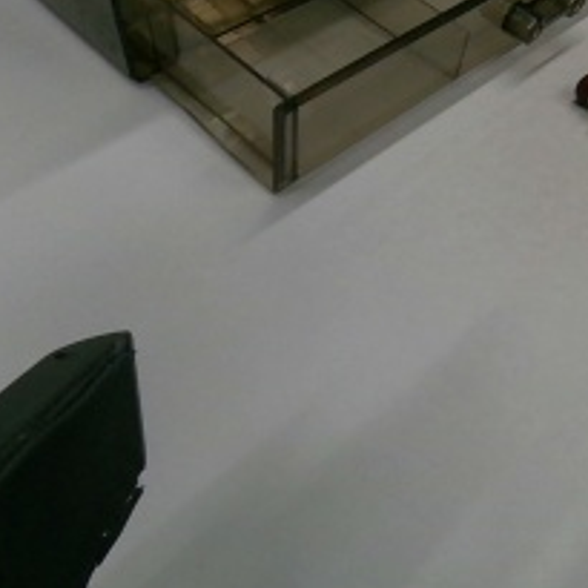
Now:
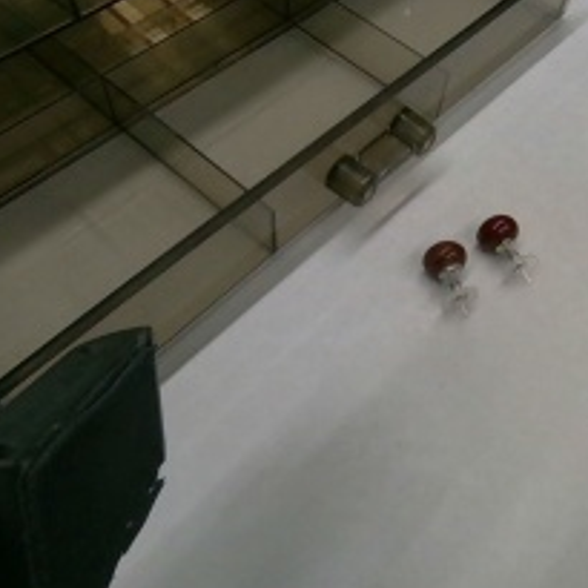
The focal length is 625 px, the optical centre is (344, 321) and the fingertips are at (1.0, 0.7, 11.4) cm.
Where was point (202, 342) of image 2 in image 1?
[394, 139]
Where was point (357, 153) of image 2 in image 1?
[527, 2]
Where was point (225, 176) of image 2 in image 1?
[425, 6]
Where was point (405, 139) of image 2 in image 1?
[562, 0]
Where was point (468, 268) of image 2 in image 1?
out of view
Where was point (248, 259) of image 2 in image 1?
[433, 83]
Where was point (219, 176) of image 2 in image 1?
[420, 7]
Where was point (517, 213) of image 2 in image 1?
out of view
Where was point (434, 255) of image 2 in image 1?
[587, 82]
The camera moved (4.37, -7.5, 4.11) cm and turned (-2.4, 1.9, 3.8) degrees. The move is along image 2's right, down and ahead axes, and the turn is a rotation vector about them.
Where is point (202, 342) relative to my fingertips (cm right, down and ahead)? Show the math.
Match in image 1: (394, 139)
Lens distortion: small
Without the rotation = (394, 139) rotated by (2.4, -1.9, -3.8) degrees = (361, 108)
Shift in y = 108 - 342 = -234 px
Pixels from centre = 108 - 321 = -213 px
Depth = (focal length × move down - pixels from centre × move ahead) / shift = (625 × (-7.5) - (-213) × 4.11) / (-234) = (-4687.5 - (-875.43)) / (-234) = -3812.07 / (-234) = 16.3 cm
Right of the camera = (x - centre x) × depth / focal length = (202 - 344) × 16.3 / 625 = -3.7 cm
Down from the camera = (y - centre y) × depth / focal length = (342 - 321) × 16.3 / 625 = 0.5 cm
Offset = (right, down, depth) - fingertips = (-3.7, 0.5, 16.3) - (1.0, 0.7, 11.4) = (-4.7, -0.2, 4.9) cm
If I closed now, would that point be between the fingertips? no
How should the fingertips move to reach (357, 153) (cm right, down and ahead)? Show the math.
Match in image 1: (527, 2)
Lens distortion: small
Without the rotation = (527, 2) rotated by (2.4, -1.9, -3.8) degrees = (486, -40)
Shift in y = -40 - 153 = -193 px
Pixels from centre = -40 - 321 = -361 px
Depth = (focal length × move down - pixels from centre × move ahead) / shift = (625 × (-7.5) - (-361) × 4.11) / (-193) = (-4687.5 - (-1483.71)) / (-193) = -3203.79 / (-193) = 16.6 cm
Right of the camera = (x - centre x) × depth / focal length = (357 - 344) × 16.6 / 625 = 0.3 cm
Down from the camera = (y - centre y) × depth / focal length = (153 - 321) × 16.6 / 625 = -4.5 cm
Offset = (right, down, depth) - fingertips = (0.3, -4.5, 16.6) - (1.0, 0.7, 11.4) = (-0.7, -5.2, 5.2) cm
If I closed now, would that point be between the fingertips? no
